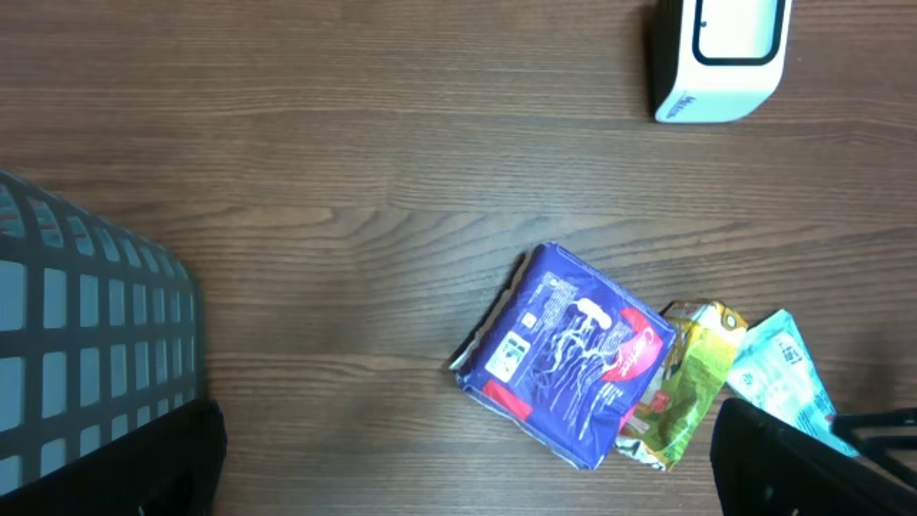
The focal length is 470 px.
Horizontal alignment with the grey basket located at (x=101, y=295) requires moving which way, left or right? Left.
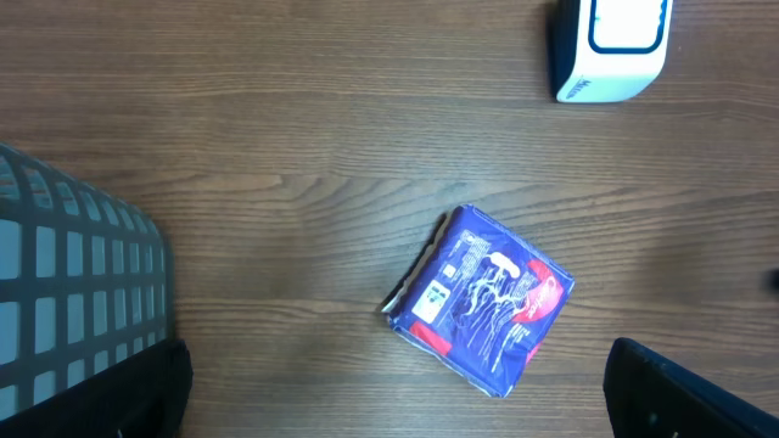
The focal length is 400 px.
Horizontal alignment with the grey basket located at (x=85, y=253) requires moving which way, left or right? Left.
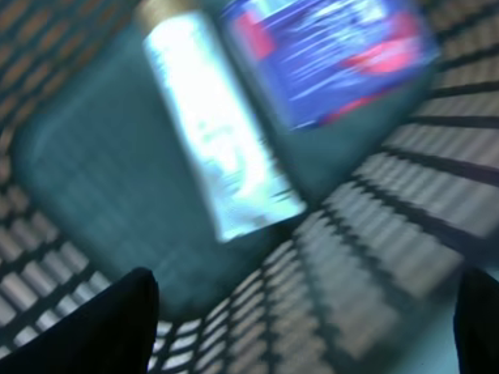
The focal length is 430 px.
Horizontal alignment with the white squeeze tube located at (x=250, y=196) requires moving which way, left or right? Left.
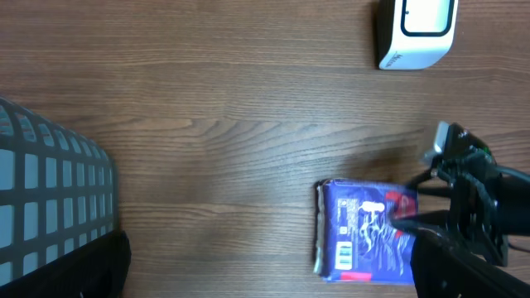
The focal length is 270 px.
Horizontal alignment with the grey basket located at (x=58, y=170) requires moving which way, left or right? Left.
